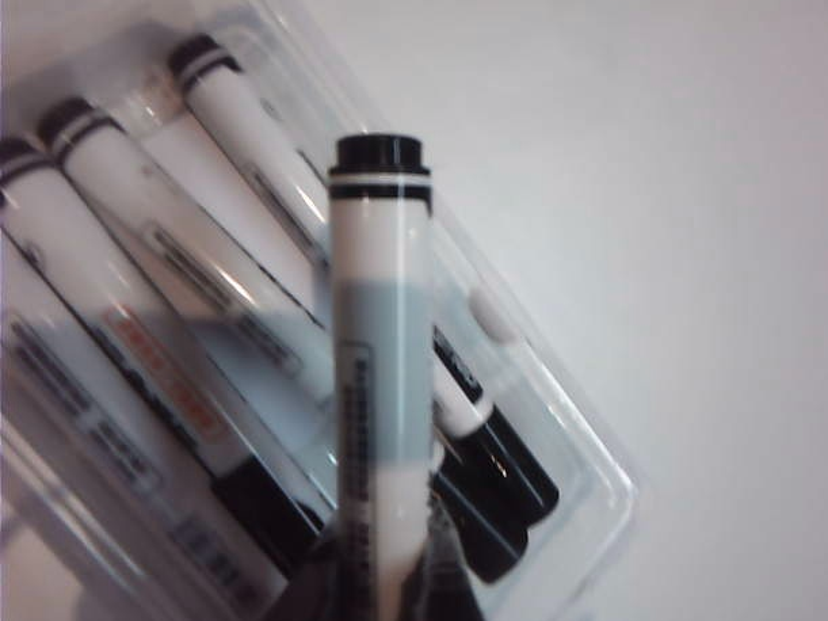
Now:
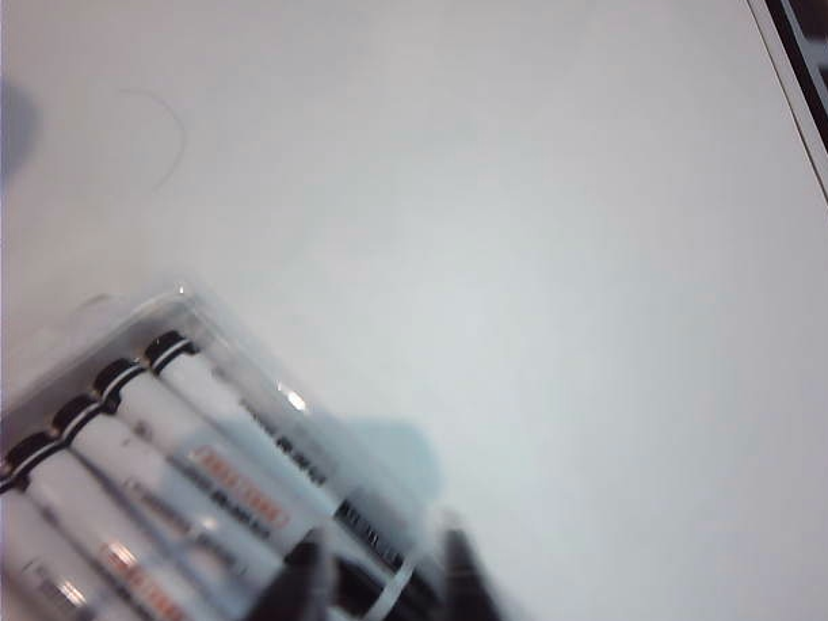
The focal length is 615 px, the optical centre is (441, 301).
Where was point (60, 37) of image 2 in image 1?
out of view
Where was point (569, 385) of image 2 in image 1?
[668, 314]
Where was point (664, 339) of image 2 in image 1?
[778, 299]
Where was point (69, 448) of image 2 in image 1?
[61, 168]
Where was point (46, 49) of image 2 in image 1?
out of view
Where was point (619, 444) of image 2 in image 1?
[703, 398]
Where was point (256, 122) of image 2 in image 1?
out of view
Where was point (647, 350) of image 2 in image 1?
[757, 304]
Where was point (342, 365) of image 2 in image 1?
hidden
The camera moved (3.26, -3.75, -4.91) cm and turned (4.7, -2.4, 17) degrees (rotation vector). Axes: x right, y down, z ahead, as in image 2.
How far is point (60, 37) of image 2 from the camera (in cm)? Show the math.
Same point in image 1: out of view, so can't triangulate
Estimated depth ≈ 22.8 cm
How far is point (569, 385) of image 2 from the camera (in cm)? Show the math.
Same point in image 1: (668, 314)
Lens distortion: small
Corrected for the turn = (668, 314) rotated by (-4.7, 2.4, -17) degrees = (699, 292)
Disparity in x = 699 - 569 = 130 px
Pixels from centre = 699 - 441 = 258 px
Depth = (focal length * move right - pixels from centre * move ahead) / disparity = (615 * 3.26 - 258 * (-4.91)) / 130 = (2004.9 - (-1266.78)) / 130 = 3271.68 / 130 = 25.2 cm
